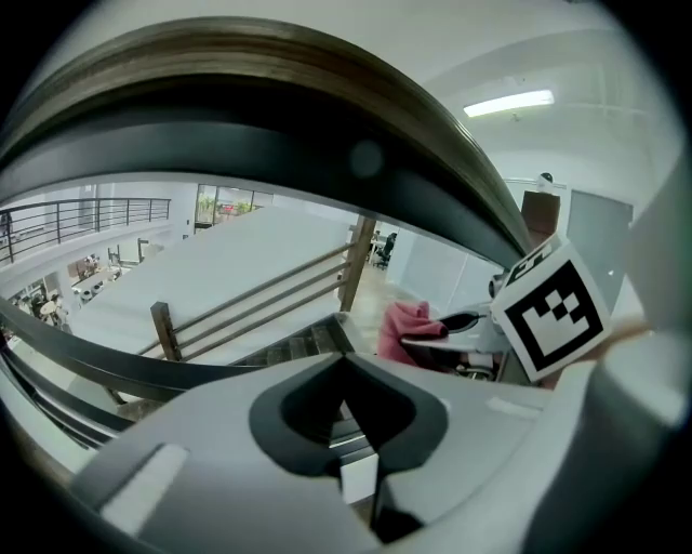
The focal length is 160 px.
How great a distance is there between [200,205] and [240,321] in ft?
21.850

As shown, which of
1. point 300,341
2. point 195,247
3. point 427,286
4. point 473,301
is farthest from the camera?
point 427,286

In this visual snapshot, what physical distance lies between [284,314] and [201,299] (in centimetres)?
80.7

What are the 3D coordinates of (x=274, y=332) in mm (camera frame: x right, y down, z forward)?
(-708, 586, 1562)

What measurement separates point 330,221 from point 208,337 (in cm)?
167.8

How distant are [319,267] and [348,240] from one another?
38.4cm

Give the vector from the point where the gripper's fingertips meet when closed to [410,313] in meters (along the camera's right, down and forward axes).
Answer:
(0.072, -0.008, 0.076)

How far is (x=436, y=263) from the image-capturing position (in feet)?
8.585

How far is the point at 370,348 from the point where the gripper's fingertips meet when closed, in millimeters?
1245

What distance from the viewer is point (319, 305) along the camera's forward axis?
1.652 m

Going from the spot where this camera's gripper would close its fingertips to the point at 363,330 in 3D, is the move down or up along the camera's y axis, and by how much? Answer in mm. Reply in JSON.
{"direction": "down", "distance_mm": 465}

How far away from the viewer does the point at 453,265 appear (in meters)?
2.328

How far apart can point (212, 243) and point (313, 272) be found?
920 mm

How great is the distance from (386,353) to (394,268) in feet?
10.073

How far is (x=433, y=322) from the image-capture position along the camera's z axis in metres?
0.162

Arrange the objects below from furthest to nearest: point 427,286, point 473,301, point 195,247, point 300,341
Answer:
point 427,286 > point 473,301 > point 300,341 > point 195,247

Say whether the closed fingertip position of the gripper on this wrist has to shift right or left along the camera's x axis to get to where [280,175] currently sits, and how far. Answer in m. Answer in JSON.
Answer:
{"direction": "left", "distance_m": 0.046}

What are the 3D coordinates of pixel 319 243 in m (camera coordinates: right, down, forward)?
(-0.217, -0.291, 1.475)

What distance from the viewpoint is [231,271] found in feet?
4.155

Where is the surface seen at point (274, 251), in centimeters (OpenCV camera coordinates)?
(-59.8, -21.0, 135.3)

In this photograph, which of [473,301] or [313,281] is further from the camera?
[473,301]

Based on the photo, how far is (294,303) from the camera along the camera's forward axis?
5.103 feet

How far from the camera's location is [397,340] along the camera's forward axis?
186 millimetres

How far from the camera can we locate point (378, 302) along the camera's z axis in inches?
87.75

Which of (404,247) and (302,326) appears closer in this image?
(302,326)

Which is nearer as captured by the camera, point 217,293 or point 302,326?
point 217,293

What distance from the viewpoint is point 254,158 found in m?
0.068
